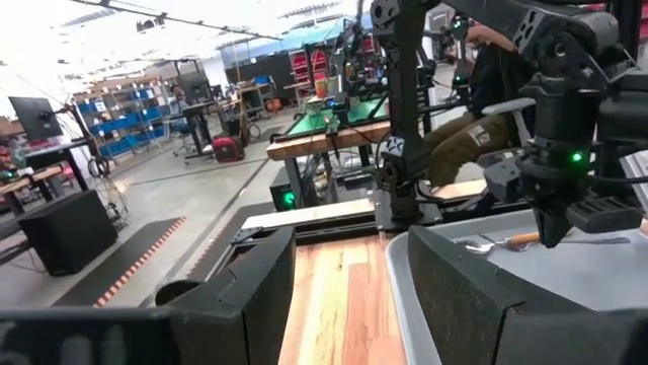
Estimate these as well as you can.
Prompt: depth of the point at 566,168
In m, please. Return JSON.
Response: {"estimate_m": 0.37}

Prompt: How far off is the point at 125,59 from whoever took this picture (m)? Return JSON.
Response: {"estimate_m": 5.00}

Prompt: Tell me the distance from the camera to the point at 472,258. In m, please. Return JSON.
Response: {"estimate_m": 0.08}

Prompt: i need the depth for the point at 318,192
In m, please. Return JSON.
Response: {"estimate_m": 2.37}

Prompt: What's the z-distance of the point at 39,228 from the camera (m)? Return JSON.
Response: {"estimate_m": 2.62}

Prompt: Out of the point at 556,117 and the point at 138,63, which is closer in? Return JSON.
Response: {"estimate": "point at 556,117"}

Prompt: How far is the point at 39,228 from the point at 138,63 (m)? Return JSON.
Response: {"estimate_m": 3.39}

